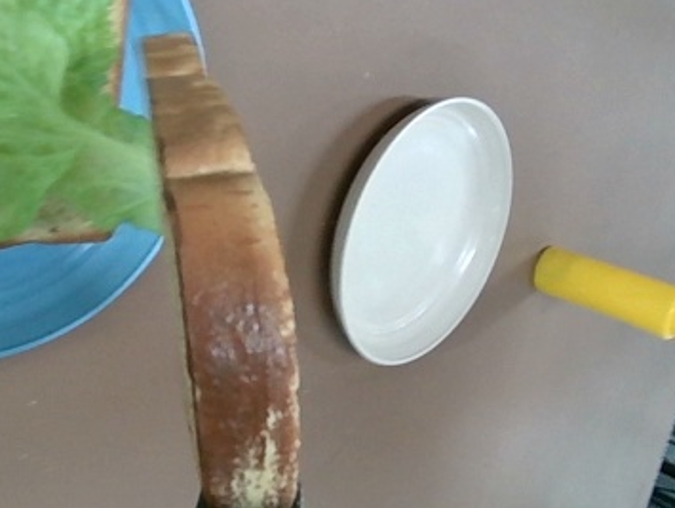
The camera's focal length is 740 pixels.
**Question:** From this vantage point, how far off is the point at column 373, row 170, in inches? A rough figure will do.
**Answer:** 18 in

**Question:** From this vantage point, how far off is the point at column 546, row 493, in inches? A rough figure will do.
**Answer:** 40 in

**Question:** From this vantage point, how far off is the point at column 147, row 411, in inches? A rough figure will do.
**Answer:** 17 in

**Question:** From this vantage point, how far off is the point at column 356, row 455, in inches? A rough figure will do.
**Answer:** 24 in

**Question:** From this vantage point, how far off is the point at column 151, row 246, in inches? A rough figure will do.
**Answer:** 14 in

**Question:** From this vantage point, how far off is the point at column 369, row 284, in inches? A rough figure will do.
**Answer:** 21 in

